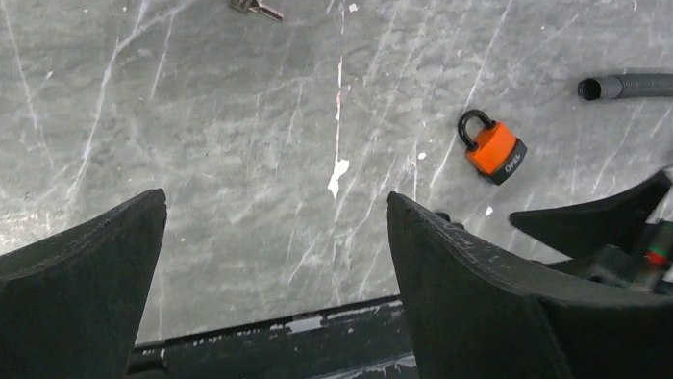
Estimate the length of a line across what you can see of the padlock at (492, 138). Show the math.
Actual span ≈ 4.5 cm
Edges: (470, 161), (505, 126)
Span in pixels = √((505 − 470)² + (161 − 126)²) = 49 px
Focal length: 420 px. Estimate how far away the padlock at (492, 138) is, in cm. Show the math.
Distance = focal length × actual span / span in pixels = 420 × 4.5 / 49 = 38.6 cm
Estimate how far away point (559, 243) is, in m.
0.33
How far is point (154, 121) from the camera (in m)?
0.28
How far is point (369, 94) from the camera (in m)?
0.34
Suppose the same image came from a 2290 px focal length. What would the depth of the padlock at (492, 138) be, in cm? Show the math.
Distance = focal length × actual span / span in pixels = 2290 × 4.5 / 49 = 210.3 cm
